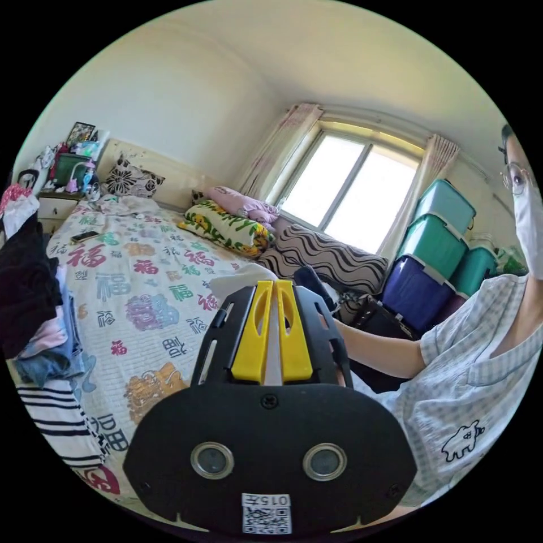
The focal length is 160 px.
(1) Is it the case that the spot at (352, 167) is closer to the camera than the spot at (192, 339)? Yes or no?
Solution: No
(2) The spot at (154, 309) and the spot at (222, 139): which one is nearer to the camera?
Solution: spot at (154, 309)
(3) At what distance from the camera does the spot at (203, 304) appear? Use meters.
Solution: 0.540
